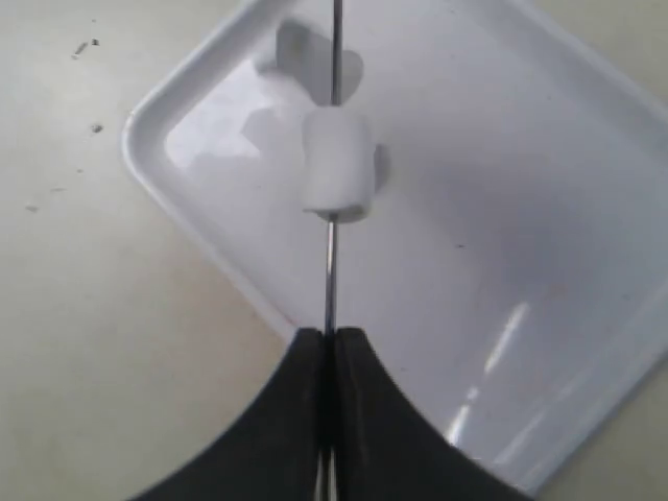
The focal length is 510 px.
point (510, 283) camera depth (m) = 0.236
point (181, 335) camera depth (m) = 0.250
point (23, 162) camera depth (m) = 0.278
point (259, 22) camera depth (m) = 0.273
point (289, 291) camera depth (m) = 0.246
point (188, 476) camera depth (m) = 0.063
